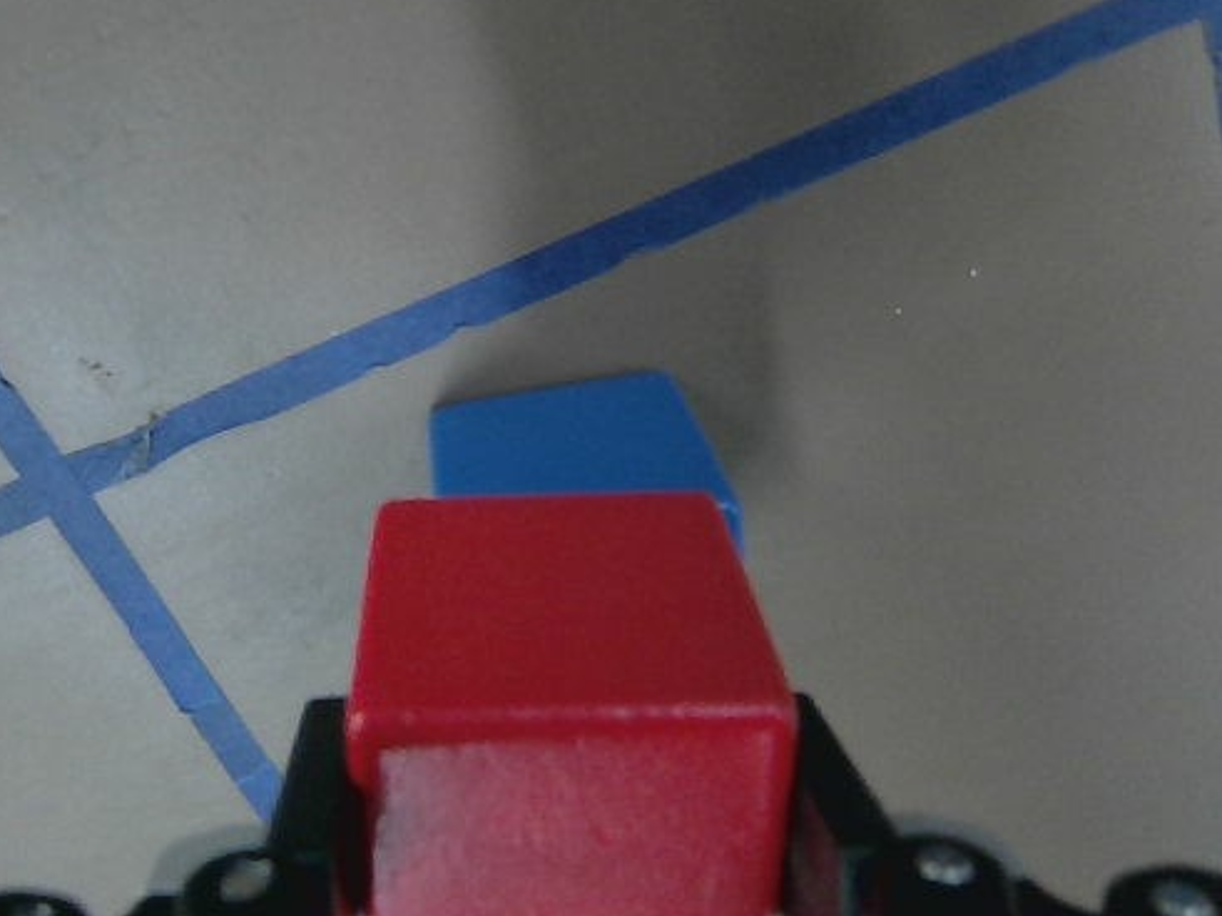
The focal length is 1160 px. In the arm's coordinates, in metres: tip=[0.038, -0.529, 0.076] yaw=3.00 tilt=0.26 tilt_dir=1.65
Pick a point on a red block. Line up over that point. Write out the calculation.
Red block: pixel (573, 725)
Spot straight below the gripper: (555, 757)
Error right in the picture ≈ 0.000 m
Error up in the picture ≈ 0.022 m
Picture right, in the arm's axes = (cos(yaw), sin(yaw)) = (cos(3.00), sin(3.00)) = (-0.990, 0.141)
Picture up, in the arm's axes = (-sin(yaw), cos(yaw)) = (-0.141, -0.990)
Move = error right × picture right + error up × picture up = 0.000 × (-0.990, 0.141) + 0.022 × (-0.141, -0.990) = (-0.003, -0.022) m
New position = tip + move = (0.038, -0.529) + (-0.003, -0.022) = (0.035, -0.551) m
Distance to move = √((-0.003)² + (-0.022)²) = 0.022 m
Lined up already (within 0.02 m)? 0.022 ≥ 0.02, so no
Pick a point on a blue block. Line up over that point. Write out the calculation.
Blue block: pixel (606, 434)
Spot straight below the gripper: (555, 757)
Error right in the picture ≈ 0.017 m
Error up in the picture ≈ 0.021 m
Picture right, in the arm's axes = (cos(yaw), sin(yaw)) = (cos(3.00), sin(3.00)) = (-0.990, 0.141)
Picture up, in the arm's axes = (-sin(yaw), cos(yaw)) = (-0.141, -0.990)
Move = error right × picture right + error up × picture up = 0.017 × (-0.990, 0.141) + 0.021 × (-0.141, -0.990) = (-0.020, -0.018) m
New position = tip + move = (0.038, -0.529) + (-0.020, -0.018) = (0.018, -0.547) m
Distance to move = √((-0.020)² + (-0.018)²) = 0.027 m
Lined up already (within 0.02 m)? 0.027 ≥ 0.02, so no
